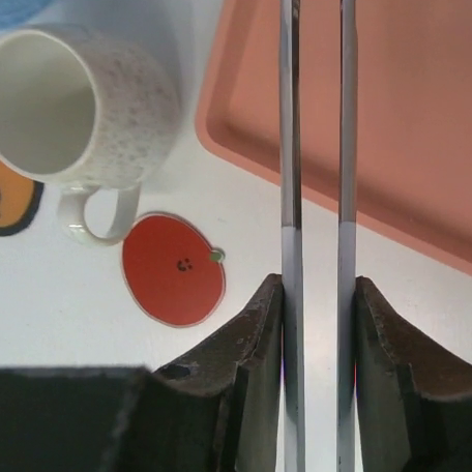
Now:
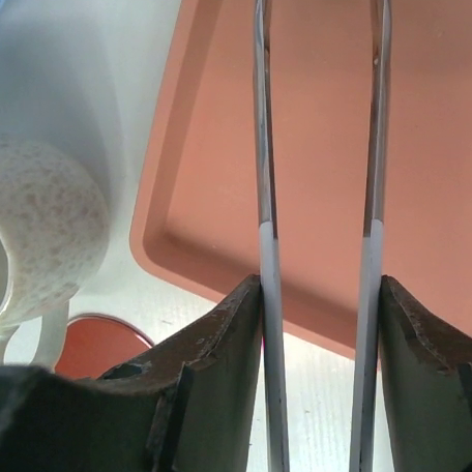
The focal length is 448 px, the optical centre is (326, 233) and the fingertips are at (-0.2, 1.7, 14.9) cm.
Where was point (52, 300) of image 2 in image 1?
[126, 161]
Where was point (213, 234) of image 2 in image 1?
[267, 125]
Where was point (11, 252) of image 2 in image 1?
[99, 98]
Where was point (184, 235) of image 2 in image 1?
[241, 126]
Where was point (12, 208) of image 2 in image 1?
[104, 65]
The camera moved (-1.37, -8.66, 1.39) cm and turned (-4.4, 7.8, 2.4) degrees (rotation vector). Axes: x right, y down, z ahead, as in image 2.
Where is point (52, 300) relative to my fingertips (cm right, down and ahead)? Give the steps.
Same point in image 1: (126, 161)
Lens distortion: small
Corrected for the turn = (126, 161) rotated by (4.4, -7.8, -2.4) degrees = (40, 129)
Shift in y = 129 - 300 = -171 px
Pixels from centre = 129 - 233 = -104 px
Depth = (focal length × move down - pixels from centre × move ahead) / shift = (448 × (-8.66) - (-104) × 1.39) / (-171) = (-3879.68 - (-144.56)) / (-171) = -3735.12 / (-171) = 21.8 cm
Right of the camera ≈ -13.5 cm
Down from the camera ≈ 3.3 cm
Offset = (right, down, depth) - fingertips = (-13.5, 3.3, 21.8) - (-0.2, 1.7, 14.9) = (-13.3, 1.6, 6.9) cm
Would closing now pinch that exact spot? no
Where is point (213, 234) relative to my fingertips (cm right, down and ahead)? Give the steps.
Same point in image 1: (267, 125)
Lens distortion: small
Corrected for the turn = (267, 125) rotated by (4.4, -7.8, -2.4) degrees = (196, 88)
Shift in y = 88 - 234 = -146 px
Pixels from centre = 88 - 233 = -145 px
Depth = (focal length × move down - pixels from centre × move ahead) / shift = (448 × (-8.66) - (-145) × 1.39) / (-146) = (-3879.68 - (-201.55)) / (-146) = -3678.13 / (-146) = 25.2 cm
Right of the camera = (x - centre x) × depth / focal length = (213 - 326) × 25.2 / 448 = -6.4 cm
Down from the camera = (y - centre y) × depth / focal length = (234 - 233) × 25.2 / 448 = 0.1 cm
Offset = (right, down, depth) - fingertips = (-6.4, 0.1, 25.2) - (-0.2, 1.7, 14.9) = (-6.2, -1.6, 10.3) cm
Would closing now pinch that exact spot? no
